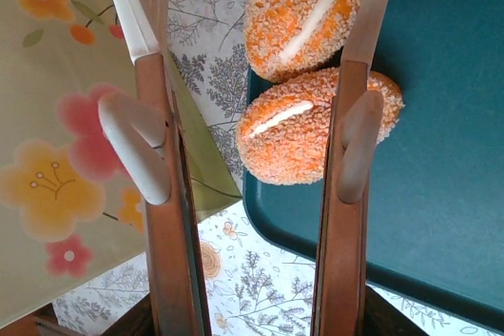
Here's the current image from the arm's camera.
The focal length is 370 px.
Q1. If this photo were mirrored left to right, would the part of the tray at pixel column 461, row 230 end up on the left half?
A1. yes

Q2. Which image half, right or left, should the arm drop a lid in so it shares a side with the part of the tray at pixel column 461, row 230?
A2. right

